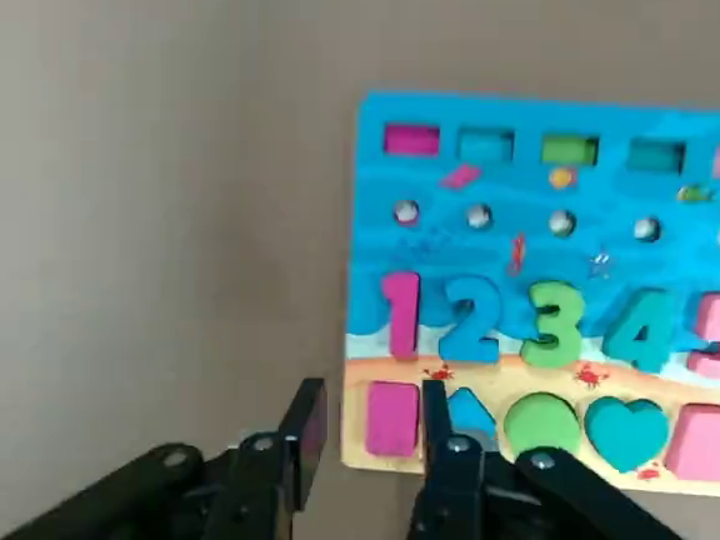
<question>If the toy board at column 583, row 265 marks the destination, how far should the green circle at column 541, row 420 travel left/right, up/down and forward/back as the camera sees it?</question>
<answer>17 mm right; 70 mm up; 3 mm back</answer>
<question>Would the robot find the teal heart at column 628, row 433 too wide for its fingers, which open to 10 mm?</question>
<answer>yes</answer>
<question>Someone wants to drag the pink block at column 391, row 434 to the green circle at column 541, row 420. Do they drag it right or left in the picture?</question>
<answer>right</answer>
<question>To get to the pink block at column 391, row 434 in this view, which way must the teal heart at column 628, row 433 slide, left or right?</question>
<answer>left</answer>
